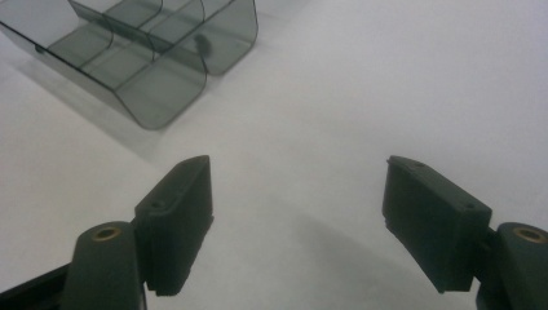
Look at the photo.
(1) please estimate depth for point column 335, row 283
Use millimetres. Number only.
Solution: 129
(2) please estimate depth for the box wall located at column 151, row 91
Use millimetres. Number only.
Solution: 170
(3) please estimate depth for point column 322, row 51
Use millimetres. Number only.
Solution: 220
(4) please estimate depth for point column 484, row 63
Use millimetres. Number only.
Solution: 194
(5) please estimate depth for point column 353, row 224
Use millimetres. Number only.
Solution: 143
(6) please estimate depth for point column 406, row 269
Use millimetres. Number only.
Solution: 129
